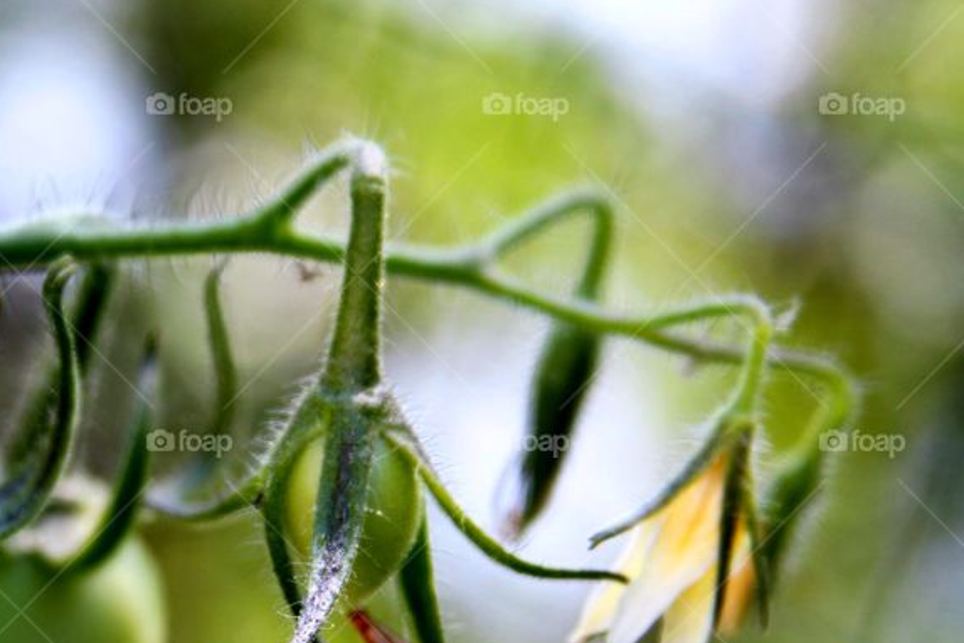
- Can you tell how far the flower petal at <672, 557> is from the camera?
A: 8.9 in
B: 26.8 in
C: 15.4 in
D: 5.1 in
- A
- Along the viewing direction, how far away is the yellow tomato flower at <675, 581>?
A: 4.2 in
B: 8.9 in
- B
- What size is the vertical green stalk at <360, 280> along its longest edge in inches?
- 0.8 in
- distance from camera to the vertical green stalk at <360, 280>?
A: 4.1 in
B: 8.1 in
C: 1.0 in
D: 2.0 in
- B
